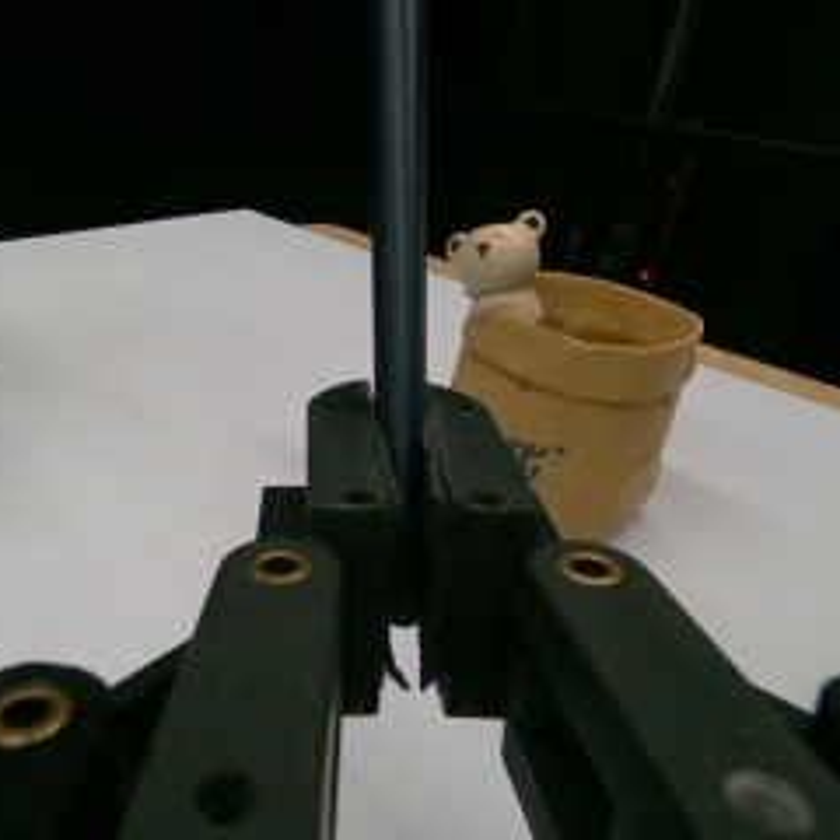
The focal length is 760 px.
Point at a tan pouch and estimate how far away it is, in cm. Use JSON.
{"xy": [575, 376], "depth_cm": 23.8}
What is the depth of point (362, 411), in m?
0.084
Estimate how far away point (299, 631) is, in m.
0.061
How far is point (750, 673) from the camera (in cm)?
21.8
